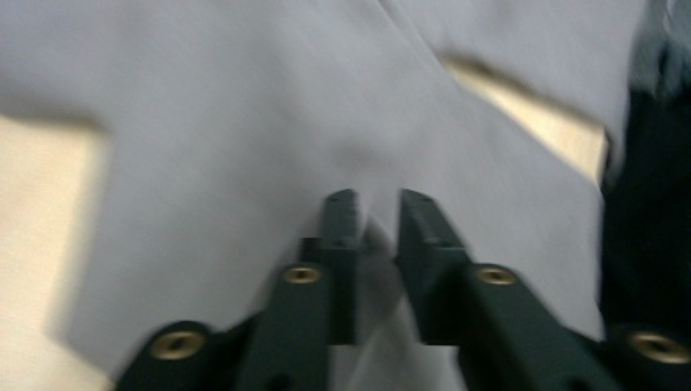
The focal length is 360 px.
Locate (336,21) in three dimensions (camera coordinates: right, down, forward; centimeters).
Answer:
(-0.4, -8.0, 16.2)

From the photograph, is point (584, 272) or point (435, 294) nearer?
point (435, 294)

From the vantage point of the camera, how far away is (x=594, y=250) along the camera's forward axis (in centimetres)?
12.7

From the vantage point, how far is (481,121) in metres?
0.144

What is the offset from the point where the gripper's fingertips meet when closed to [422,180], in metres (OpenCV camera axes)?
(0.018, -0.013, 0.014)

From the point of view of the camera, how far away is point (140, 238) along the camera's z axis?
10.1 centimetres

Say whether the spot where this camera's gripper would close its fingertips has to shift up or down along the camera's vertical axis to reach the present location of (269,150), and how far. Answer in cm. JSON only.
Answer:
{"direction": "up", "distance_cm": 2.3}

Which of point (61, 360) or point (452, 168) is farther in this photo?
point (452, 168)

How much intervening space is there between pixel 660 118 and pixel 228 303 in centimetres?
36.2

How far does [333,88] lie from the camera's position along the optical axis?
0.141 m

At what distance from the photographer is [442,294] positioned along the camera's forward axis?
0.075 meters

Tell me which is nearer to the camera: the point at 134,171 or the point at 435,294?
the point at 435,294

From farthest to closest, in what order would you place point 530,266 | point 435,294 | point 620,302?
point 620,302 → point 530,266 → point 435,294

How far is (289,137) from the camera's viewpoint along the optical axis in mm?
128

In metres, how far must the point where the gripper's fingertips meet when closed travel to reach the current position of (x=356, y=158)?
0.026

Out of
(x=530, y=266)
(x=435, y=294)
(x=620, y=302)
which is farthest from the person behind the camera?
(x=620, y=302)

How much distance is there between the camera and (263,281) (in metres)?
0.107

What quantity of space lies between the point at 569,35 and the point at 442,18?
0.219ft

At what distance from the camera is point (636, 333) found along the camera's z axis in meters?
0.060

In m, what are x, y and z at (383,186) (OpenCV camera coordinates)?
(0.013, -0.003, 0.124)

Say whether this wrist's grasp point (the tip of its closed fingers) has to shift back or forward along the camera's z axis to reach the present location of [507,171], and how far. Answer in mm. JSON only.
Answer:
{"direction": "forward", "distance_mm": 19}

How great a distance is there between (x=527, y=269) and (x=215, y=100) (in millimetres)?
125

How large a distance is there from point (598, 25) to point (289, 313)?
21.8cm

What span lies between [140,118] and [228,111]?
29mm

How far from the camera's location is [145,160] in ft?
0.368

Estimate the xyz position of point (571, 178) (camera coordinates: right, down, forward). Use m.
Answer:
(0.087, -0.007, 0.135)

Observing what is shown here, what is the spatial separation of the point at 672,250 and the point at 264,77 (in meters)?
0.273
